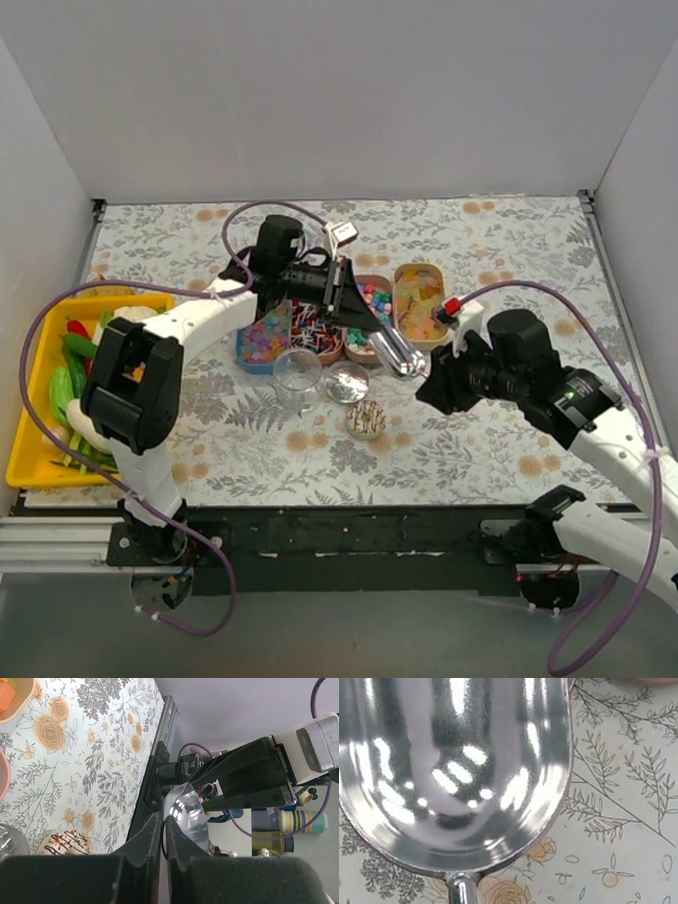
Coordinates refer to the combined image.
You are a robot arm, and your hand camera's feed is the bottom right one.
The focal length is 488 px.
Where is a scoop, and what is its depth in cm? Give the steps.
Pixel: (444, 704)
Endpoints: (349, 820), (562, 797)
Apparent size = √((562 − 349)² + (820 − 797)²) = 214 px
Real size ≈ 6.1 cm
Depth = focal length × real size / apparent size = 488 × 6.1 / 214 = 13.9 cm
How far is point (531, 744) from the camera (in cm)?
13.6
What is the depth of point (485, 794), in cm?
13.6
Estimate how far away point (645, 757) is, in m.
0.288
